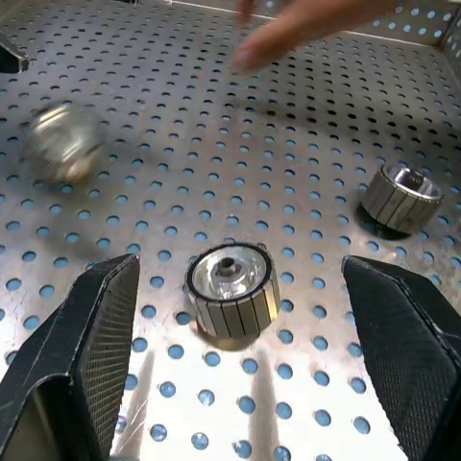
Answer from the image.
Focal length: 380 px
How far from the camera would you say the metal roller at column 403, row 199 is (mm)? 196
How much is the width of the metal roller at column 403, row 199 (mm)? 36
